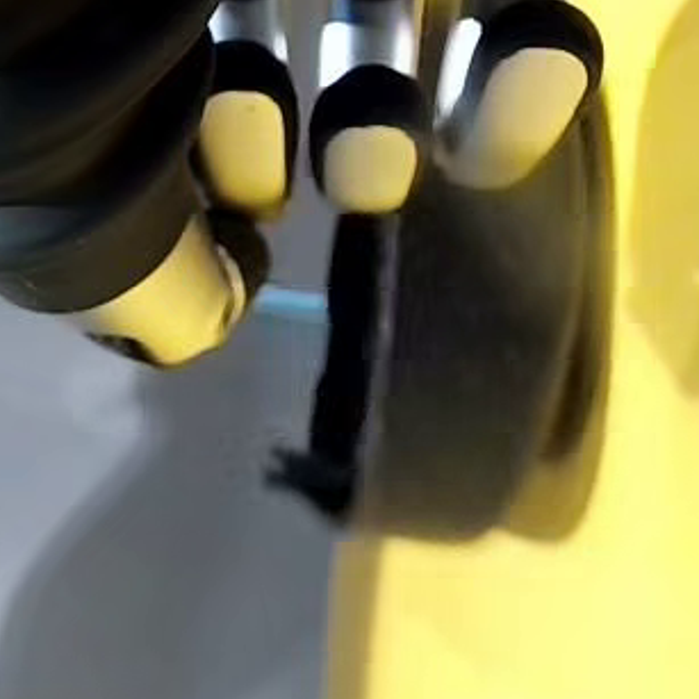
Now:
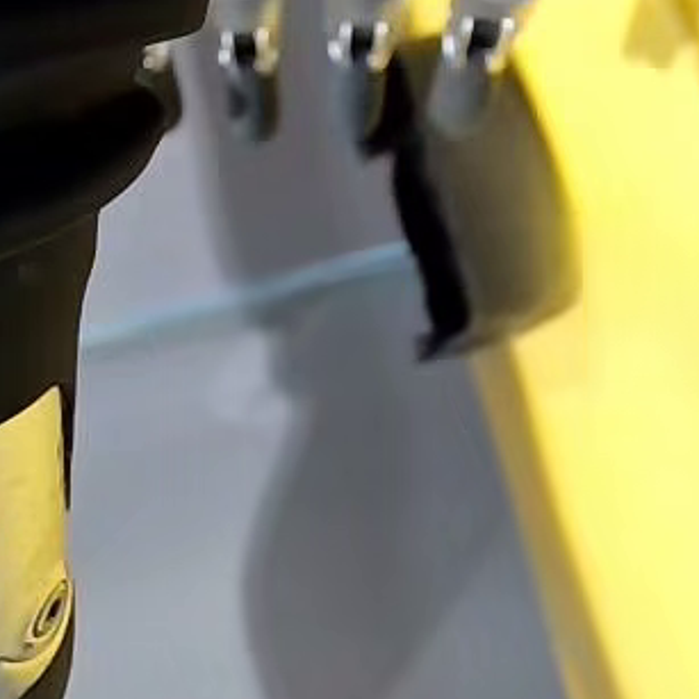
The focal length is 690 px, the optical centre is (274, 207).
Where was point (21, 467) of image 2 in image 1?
on the gripper
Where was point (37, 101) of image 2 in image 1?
on the gripper
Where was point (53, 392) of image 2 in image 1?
on the gripper
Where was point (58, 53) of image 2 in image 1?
on the gripper
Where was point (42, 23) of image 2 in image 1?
on the gripper
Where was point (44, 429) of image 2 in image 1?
on the gripper
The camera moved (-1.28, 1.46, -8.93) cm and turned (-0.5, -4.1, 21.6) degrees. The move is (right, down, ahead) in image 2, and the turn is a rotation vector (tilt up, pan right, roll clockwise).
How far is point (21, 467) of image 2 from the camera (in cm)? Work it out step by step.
Same point in image 1: it moves with the camera, so can't triangulate
Depth: about 7.8 cm
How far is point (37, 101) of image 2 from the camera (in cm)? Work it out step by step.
Same point in image 1: it moves with the camera, so can't triangulate
Depth: about 5.7 cm
